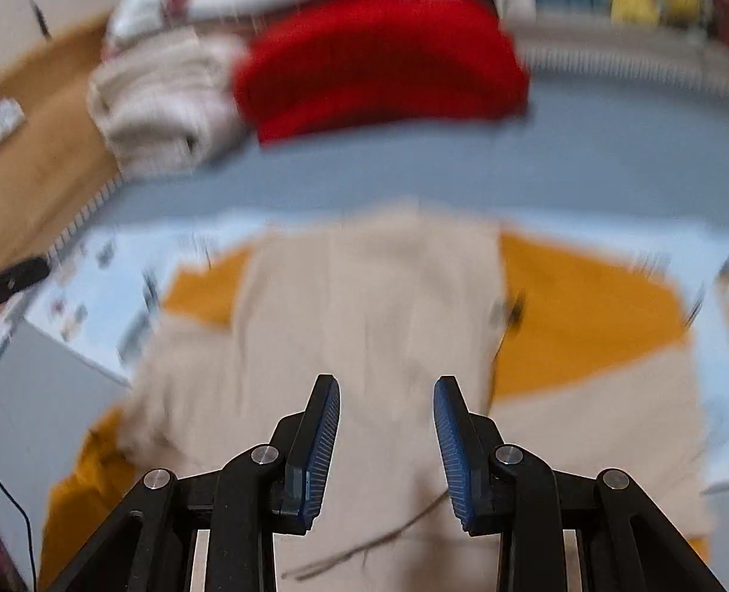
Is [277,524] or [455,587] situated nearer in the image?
[277,524]

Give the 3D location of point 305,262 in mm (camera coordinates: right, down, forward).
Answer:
(-61, -34, 372)

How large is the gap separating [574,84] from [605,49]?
23.0 cm

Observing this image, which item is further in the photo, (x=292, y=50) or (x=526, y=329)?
(x=292, y=50)

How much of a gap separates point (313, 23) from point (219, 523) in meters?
0.66

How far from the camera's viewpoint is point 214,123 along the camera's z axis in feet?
2.20

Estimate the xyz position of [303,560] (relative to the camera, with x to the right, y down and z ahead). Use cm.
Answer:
(-4.6, 18.8, 21.0)

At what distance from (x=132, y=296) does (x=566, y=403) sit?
58.6 cm

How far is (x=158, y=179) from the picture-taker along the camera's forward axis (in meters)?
0.82

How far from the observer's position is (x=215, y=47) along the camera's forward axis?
0.61 meters

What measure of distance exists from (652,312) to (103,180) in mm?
1330

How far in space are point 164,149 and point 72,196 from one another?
1.374 ft

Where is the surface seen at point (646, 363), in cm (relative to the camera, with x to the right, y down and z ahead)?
(23.1, 5.8, 23.3)

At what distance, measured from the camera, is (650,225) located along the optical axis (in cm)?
33.7

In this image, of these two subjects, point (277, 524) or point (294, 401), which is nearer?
point (277, 524)

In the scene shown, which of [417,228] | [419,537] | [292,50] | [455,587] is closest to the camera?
[455,587]

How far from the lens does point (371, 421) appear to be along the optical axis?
10.88 inches

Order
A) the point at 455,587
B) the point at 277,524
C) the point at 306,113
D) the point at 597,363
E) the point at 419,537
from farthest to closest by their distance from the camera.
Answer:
the point at 306,113 → the point at 597,363 → the point at 419,537 → the point at 455,587 → the point at 277,524

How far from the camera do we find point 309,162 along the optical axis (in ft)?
2.05

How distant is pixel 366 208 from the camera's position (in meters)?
0.48

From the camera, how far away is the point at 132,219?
27.85 inches

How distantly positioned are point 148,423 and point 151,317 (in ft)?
0.63

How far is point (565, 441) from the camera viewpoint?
221 mm
